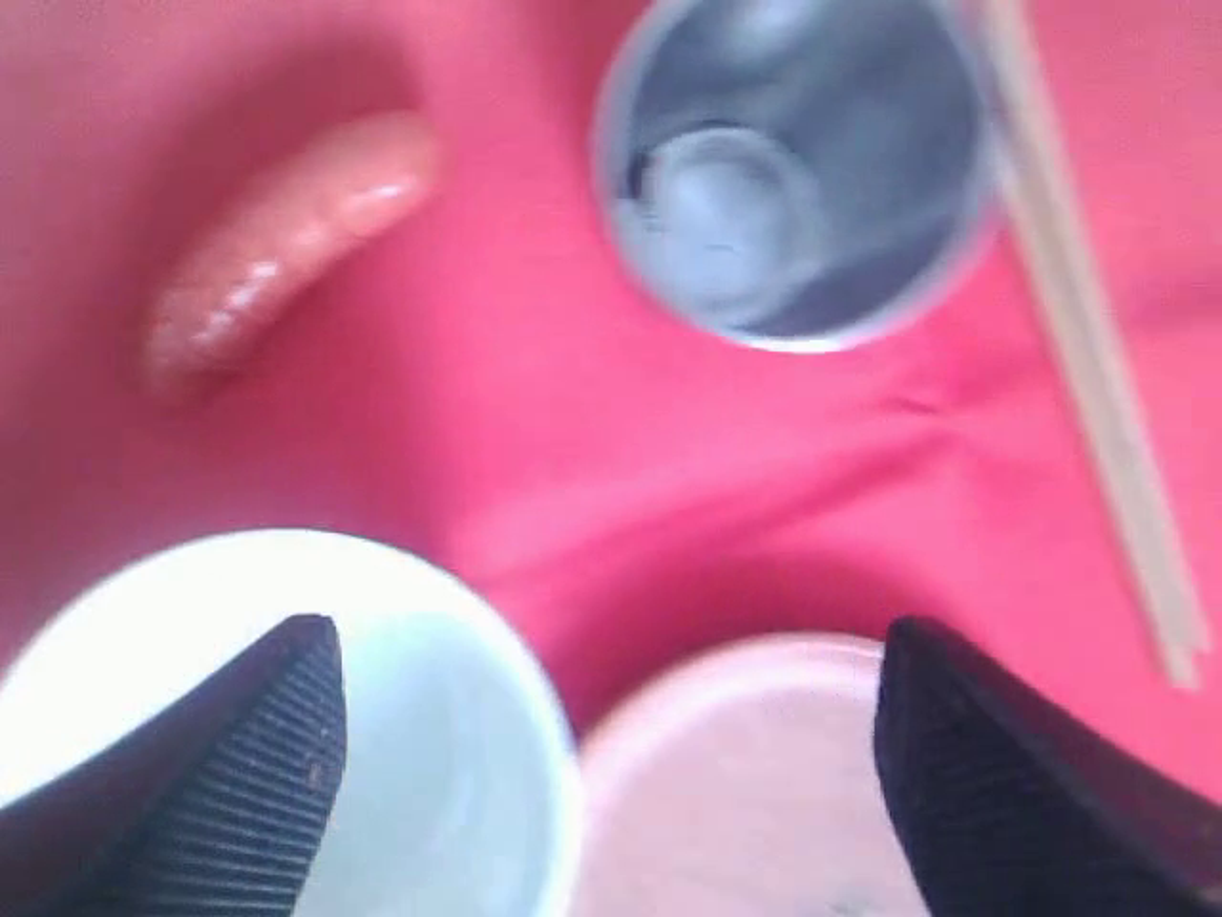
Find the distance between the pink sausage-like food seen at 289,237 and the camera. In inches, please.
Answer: 8.9 in
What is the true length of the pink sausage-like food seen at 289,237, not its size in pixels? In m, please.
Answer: 0.092 m
